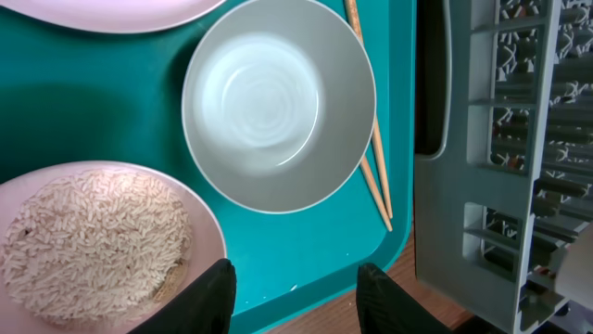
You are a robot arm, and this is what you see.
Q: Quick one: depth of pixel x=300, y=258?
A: about 25.7 cm
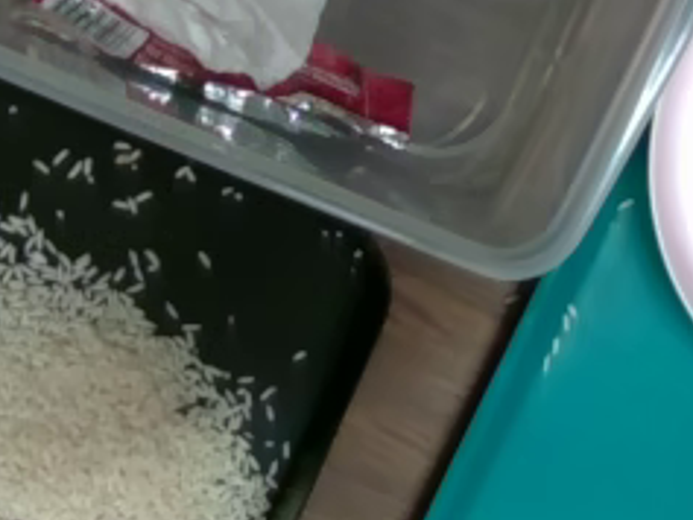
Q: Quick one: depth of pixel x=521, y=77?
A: about 32.5 cm
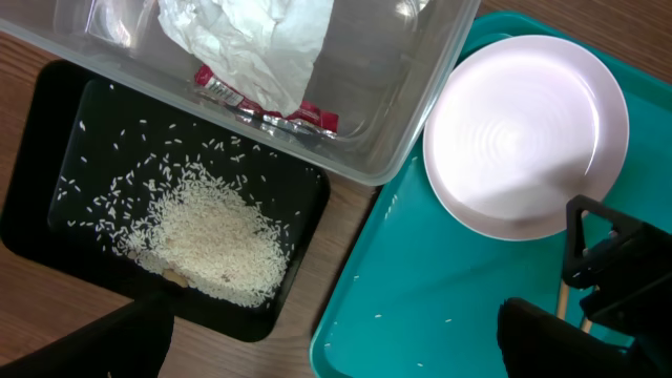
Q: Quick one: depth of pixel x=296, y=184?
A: about 33.9 cm
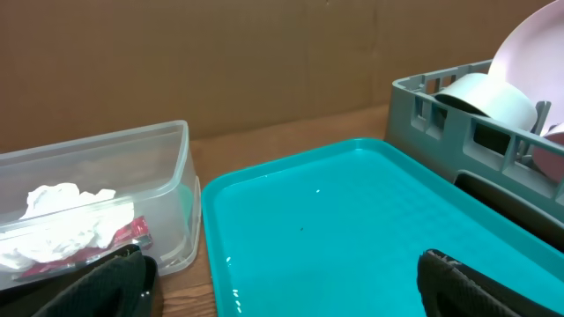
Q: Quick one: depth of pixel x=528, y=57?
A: about 41.0 cm
